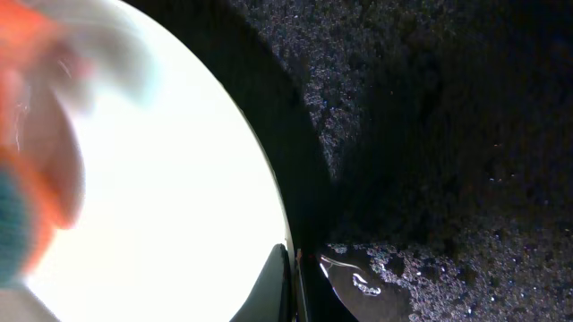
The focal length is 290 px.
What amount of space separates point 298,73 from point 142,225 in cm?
8.7

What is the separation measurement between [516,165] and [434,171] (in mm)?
21

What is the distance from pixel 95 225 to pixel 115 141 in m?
0.041

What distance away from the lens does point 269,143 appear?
0.100m

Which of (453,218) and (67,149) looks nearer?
(453,218)

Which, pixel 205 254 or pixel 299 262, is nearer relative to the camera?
pixel 299 262

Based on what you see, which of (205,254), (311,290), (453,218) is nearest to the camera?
(311,290)

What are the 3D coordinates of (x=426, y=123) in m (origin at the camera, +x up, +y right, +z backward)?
(0.011, 0.043, -0.086)

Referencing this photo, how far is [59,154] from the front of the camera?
0.409 feet

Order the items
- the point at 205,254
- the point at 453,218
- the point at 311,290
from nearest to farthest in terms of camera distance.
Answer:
the point at 311,290 → the point at 453,218 → the point at 205,254

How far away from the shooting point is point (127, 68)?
4.19 inches

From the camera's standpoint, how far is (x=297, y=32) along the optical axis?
0.302 feet

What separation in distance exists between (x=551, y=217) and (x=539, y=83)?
3.8 centimetres

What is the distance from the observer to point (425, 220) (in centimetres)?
9.2

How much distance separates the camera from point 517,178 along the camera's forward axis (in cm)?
8.2

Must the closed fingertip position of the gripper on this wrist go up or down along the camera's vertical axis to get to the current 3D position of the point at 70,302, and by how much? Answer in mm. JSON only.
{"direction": "down", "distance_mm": 34}

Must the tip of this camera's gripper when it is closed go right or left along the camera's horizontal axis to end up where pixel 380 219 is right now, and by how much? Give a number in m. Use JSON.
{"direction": "right", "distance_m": 0.032}

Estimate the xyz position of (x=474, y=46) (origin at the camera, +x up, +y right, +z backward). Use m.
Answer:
(0.031, 0.052, -0.079)

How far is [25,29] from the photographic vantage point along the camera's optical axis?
0.116m

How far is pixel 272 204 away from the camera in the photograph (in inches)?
4.01

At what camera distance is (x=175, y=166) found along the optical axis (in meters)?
0.109

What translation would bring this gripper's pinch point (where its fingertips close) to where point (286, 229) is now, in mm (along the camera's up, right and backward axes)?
(12, 1, -2)

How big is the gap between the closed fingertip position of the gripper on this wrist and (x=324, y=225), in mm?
20

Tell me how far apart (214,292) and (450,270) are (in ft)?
0.283

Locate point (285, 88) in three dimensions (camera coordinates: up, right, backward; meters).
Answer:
(0.024, 0.000, -0.097)

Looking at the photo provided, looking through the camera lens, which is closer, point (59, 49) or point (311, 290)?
point (311, 290)

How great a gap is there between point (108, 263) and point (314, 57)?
0.123m
